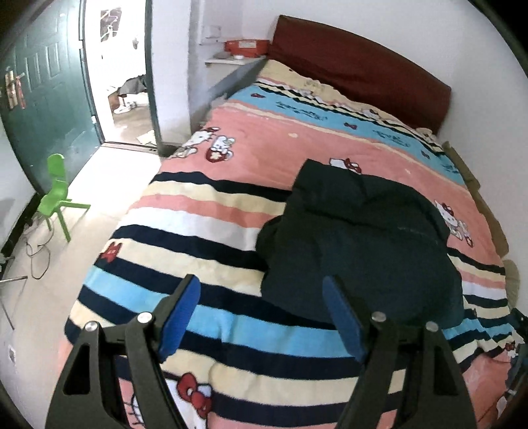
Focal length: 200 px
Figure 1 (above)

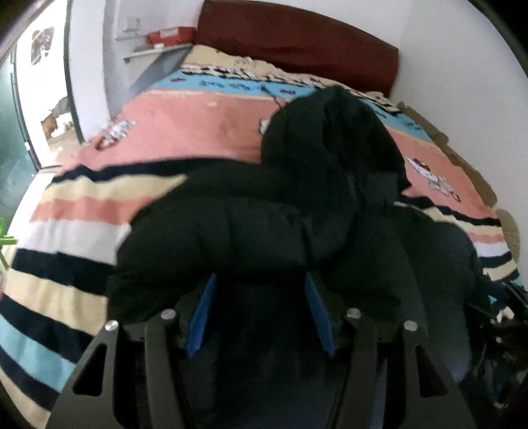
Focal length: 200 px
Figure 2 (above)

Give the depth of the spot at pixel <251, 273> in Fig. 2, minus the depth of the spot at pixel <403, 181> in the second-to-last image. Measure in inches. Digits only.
-20.8
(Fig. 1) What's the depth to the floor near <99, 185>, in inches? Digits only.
42.6
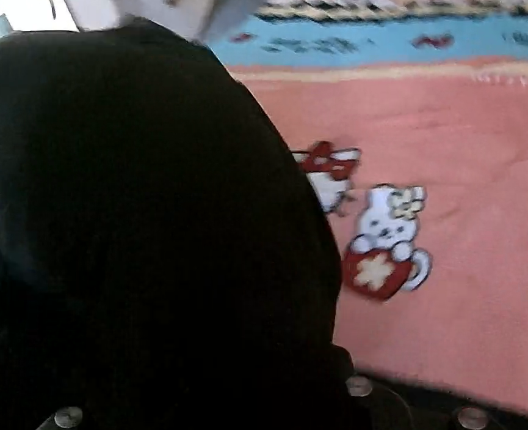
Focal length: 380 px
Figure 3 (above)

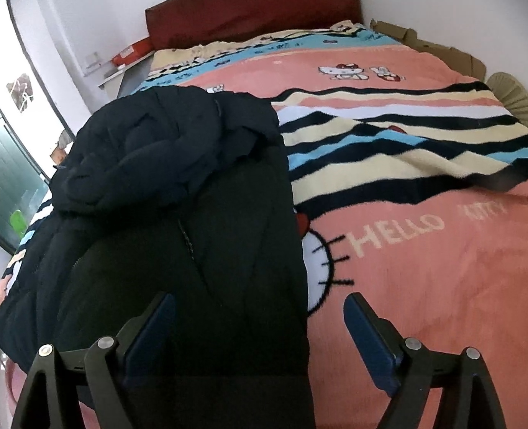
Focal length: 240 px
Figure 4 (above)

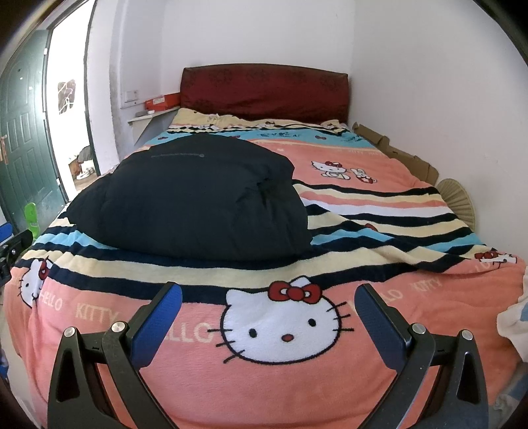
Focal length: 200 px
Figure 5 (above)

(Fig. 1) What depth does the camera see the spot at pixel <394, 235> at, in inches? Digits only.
9.9
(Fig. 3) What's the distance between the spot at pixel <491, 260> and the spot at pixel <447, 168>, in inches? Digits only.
5.2
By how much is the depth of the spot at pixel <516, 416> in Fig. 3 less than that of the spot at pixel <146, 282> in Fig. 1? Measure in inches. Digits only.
4.6
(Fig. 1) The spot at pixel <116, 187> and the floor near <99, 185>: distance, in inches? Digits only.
7.0
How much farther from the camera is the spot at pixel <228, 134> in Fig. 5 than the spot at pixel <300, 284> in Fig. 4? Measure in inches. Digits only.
40.2
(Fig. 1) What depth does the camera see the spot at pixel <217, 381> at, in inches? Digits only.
8.8
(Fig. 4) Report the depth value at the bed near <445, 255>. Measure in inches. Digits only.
6.3
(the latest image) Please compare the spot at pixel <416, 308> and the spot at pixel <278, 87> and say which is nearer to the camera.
spot at pixel <416, 308>
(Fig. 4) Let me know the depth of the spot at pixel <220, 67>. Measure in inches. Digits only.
37.3
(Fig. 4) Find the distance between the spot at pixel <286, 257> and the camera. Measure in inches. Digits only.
6.8
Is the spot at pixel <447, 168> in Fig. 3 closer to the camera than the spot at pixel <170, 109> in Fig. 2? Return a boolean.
True
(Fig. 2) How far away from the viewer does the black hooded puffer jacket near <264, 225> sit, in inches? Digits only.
5.5
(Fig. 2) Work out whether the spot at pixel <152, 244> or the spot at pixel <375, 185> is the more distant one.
spot at pixel <375, 185>
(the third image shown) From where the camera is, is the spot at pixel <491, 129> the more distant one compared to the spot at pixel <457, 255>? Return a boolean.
True
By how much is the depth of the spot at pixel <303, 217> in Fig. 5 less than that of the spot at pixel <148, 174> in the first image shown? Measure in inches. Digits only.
34.1
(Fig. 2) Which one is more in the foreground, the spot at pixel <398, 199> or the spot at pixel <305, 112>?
spot at pixel <305, 112>
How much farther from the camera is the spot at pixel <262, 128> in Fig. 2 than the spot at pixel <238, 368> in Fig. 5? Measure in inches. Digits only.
10.2
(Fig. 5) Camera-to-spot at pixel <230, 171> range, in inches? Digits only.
13.7
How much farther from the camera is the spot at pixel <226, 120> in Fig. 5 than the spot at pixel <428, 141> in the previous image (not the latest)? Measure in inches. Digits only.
46.0
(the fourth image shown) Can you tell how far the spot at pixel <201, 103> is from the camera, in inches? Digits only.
11.0
